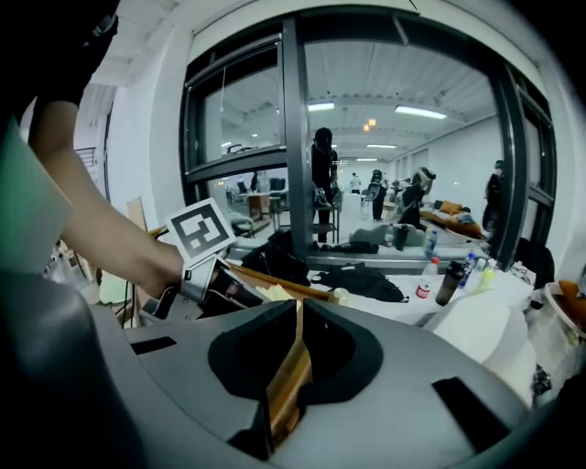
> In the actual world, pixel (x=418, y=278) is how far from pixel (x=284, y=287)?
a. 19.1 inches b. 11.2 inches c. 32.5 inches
c. 32.5 inches
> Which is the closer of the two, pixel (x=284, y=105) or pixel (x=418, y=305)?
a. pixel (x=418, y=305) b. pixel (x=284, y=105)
a. pixel (x=418, y=305)
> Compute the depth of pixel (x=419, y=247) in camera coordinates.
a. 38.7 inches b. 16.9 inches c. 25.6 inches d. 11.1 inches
a. 38.7 inches
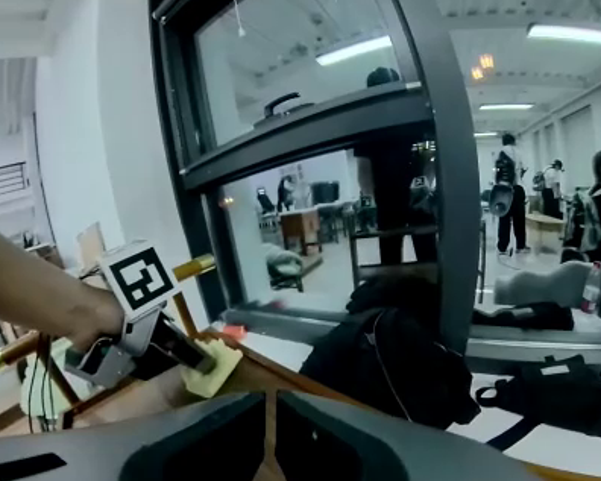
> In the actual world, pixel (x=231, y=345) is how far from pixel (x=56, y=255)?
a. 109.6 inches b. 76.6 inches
a. 109.6 inches
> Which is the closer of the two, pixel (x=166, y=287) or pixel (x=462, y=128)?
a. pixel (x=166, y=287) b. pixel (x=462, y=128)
a. pixel (x=166, y=287)
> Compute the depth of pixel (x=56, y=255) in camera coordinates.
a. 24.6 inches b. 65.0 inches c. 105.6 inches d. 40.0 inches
b. 65.0 inches
